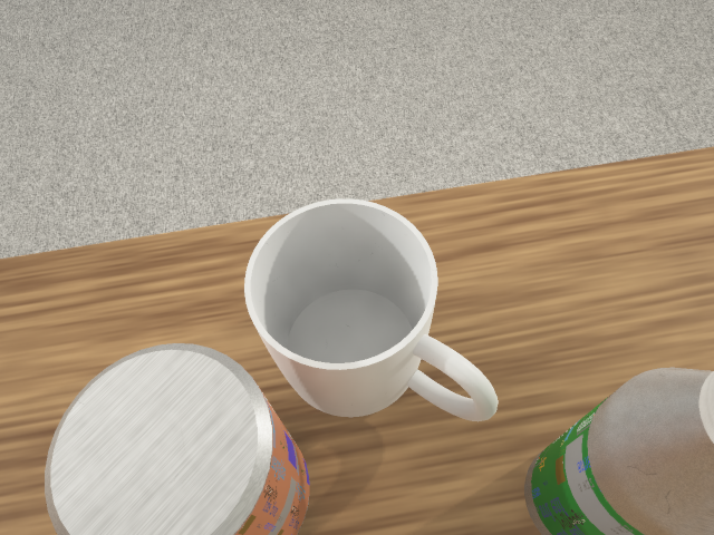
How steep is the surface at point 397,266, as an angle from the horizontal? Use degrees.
88
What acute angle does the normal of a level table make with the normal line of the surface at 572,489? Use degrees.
90
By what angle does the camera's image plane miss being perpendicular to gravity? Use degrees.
29
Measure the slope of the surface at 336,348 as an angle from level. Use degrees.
0
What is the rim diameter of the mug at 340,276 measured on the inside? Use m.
0.076
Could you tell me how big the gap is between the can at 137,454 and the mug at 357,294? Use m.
0.016
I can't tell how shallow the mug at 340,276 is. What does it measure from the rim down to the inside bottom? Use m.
0.081
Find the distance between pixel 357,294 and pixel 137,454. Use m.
0.166
